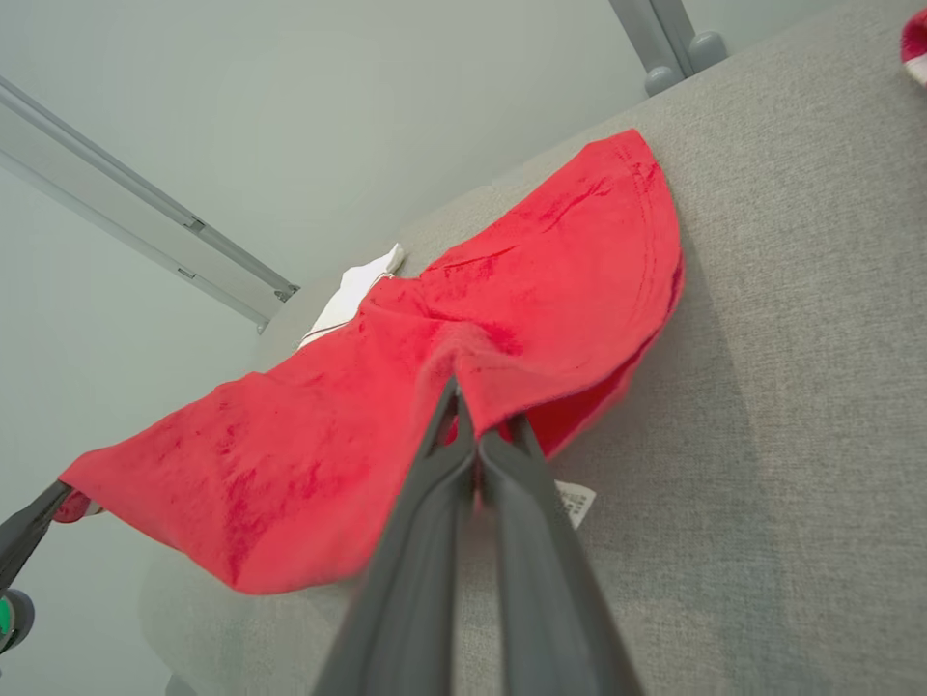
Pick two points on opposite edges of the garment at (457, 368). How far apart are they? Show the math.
True size ≈ 32.0 cm
Edges: (170, 545), (678, 234)
Size in the image = √((678 − 170)² + (545 − 234)²) = 596 px
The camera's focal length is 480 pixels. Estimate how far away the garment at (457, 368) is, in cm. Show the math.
Depth = focal length × true size / size in the image = 480 × 32.0 / 596 = 25.8 cm
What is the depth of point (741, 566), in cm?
15.5
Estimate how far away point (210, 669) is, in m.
0.360
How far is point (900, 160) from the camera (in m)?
0.187
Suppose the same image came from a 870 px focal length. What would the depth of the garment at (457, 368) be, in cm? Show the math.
Depth = focal length × true size / size in the image = 870 × 32.0 / 596 = 46.7 cm
